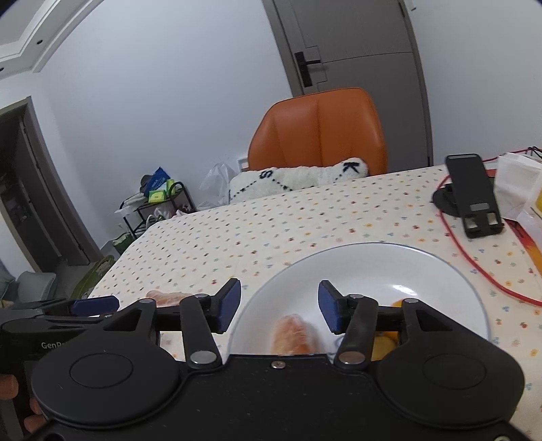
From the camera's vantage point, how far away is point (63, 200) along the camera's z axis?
1.908 m

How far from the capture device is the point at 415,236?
0.284 metres

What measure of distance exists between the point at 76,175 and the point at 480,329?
3043mm

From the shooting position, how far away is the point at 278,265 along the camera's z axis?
314 millimetres

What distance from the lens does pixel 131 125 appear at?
1690 millimetres

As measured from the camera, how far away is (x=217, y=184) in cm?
159.7

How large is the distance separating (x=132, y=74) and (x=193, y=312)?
2126 mm

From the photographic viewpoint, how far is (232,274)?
1.082 feet

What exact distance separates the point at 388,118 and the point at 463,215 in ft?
4.771

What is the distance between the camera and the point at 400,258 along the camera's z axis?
21.9 cm

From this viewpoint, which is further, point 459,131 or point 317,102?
point 459,131

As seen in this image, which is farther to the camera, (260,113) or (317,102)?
(260,113)

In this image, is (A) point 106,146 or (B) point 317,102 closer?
(B) point 317,102

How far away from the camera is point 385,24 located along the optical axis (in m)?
1.094

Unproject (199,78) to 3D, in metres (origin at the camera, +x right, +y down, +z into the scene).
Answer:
(-0.543, -0.994, 1.465)

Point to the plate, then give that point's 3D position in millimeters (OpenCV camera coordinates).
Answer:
(373, 265), at (92, 40, 234)

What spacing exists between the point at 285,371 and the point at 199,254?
37.2 cm

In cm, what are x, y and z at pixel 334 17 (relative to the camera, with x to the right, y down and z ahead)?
(34.0, -126.0, 113.3)
